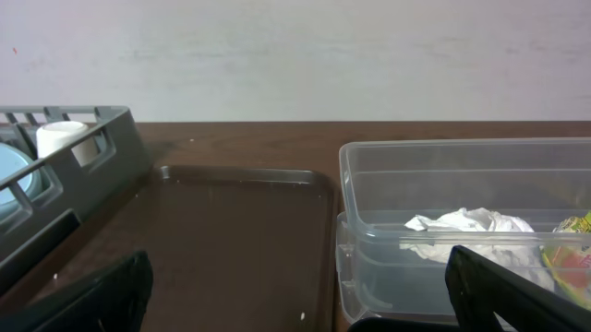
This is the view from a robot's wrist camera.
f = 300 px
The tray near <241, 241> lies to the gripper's left.
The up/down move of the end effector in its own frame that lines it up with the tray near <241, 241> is 5.7 inches down.
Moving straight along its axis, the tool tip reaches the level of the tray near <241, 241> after 7.7 inches.
